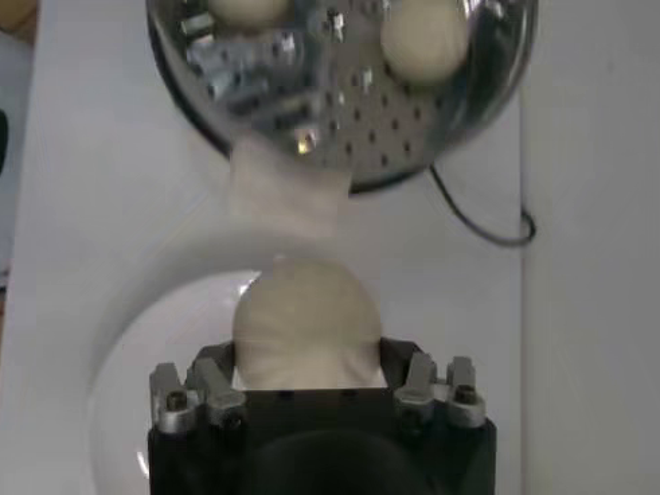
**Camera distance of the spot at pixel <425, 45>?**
The camera is 36.4 cm from the spot at pixel <425, 45>.

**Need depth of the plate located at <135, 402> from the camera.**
Its depth is about 43.6 cm.

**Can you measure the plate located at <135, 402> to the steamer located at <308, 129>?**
Straight line: 32.1 cm.

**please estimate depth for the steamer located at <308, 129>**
Estimated at 37.5 cm.

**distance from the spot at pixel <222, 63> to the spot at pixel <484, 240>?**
Straight line: 38.7 cm.

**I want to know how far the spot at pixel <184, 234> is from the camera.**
That's 48.1 cm.

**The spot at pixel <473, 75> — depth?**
About 38.6 cm.

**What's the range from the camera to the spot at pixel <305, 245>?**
Close to 51.6 cm.

